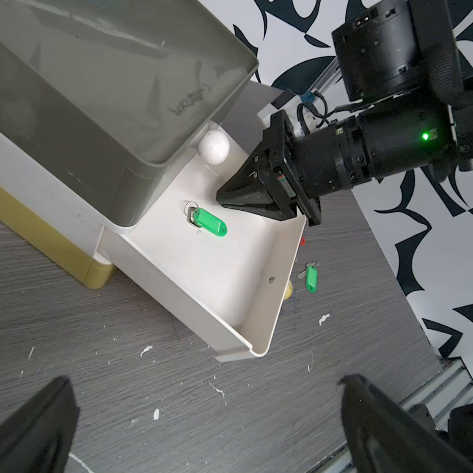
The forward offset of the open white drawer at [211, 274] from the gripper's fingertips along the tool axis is 7.9in.
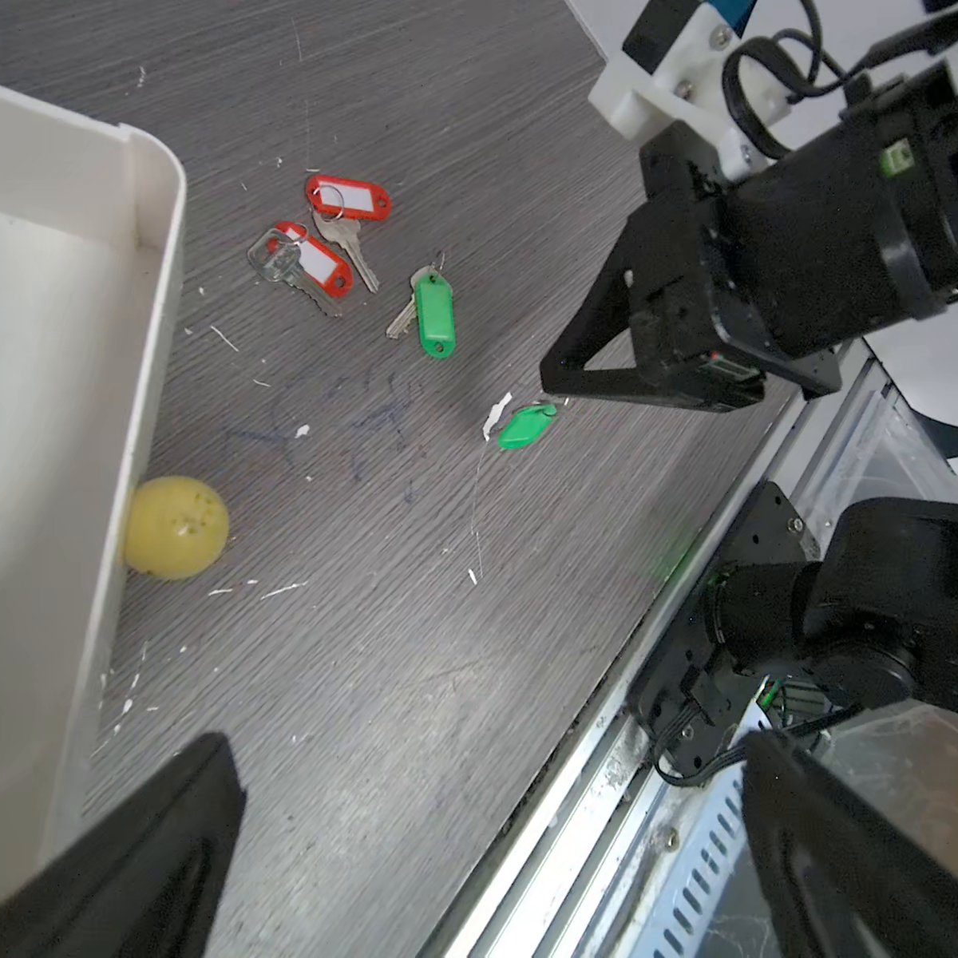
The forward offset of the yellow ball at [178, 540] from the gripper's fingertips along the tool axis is 2.5in.
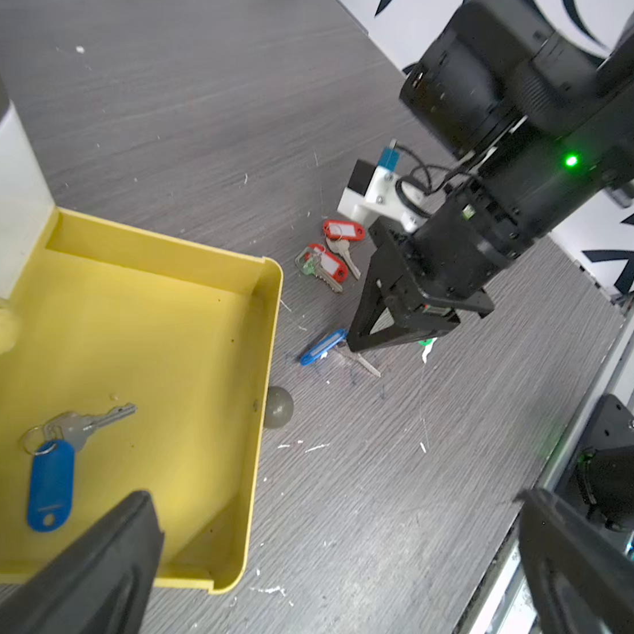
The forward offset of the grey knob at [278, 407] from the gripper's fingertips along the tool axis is 5.9in.
